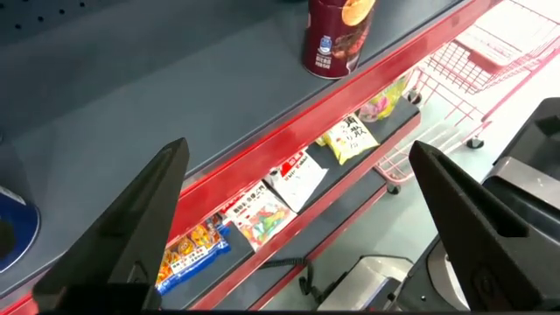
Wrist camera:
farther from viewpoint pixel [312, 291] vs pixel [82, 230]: pixel [312, 291]
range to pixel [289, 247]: 102.3 cm
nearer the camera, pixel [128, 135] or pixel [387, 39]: pixel [128, 135]
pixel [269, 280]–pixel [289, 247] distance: 13.0 cm
